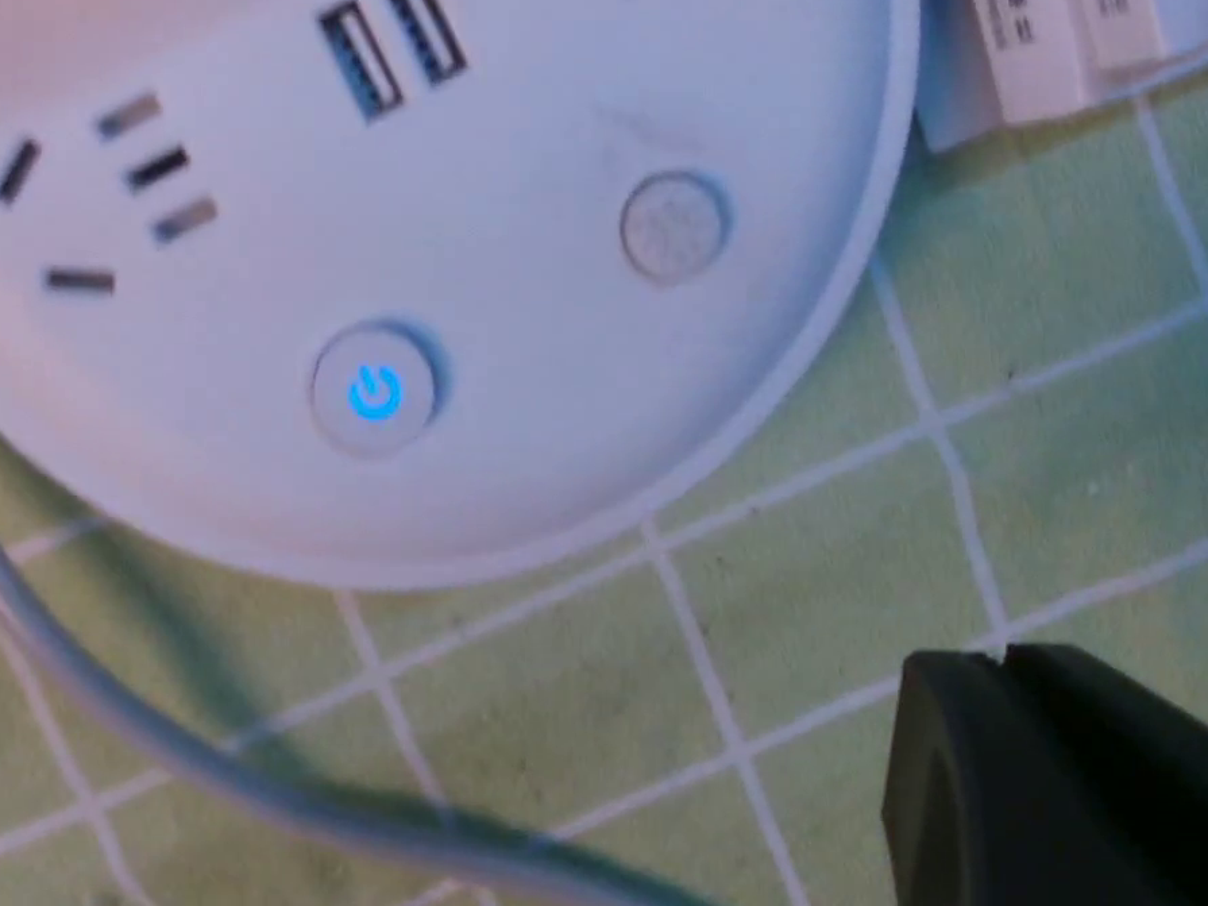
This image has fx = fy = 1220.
how wide would u say the power button is
1.6 centimeters
